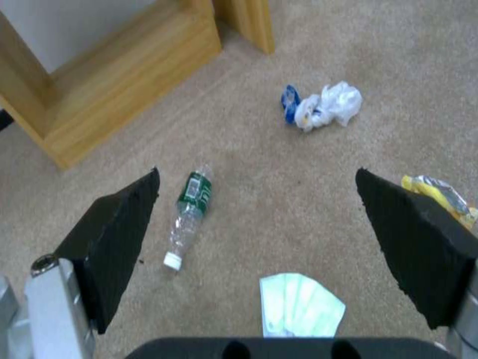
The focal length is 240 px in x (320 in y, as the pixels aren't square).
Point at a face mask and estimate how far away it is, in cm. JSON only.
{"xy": [299, 304], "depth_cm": 34.4}
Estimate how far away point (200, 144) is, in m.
0.596
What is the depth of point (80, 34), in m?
0.971
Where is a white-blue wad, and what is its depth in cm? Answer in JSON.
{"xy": [323, 105], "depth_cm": 48.9}
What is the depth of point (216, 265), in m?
0.427
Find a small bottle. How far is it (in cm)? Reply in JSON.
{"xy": [189, 214], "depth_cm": 44.6}
